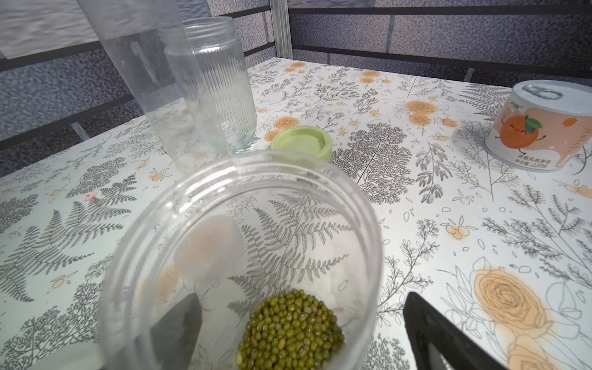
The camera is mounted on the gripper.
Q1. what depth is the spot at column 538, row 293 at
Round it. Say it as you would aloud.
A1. fourteen centimetres

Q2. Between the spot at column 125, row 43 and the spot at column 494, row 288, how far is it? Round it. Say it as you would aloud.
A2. twenty-nine centimetres

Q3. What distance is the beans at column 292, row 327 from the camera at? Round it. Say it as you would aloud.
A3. twelve centimetres

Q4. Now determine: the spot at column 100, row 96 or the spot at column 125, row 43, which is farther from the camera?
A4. the spot at column 100, row 96

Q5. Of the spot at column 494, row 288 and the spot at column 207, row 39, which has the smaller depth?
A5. the spot at column 494, row 288

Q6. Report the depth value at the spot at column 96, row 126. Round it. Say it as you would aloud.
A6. thirty-eight centimetres

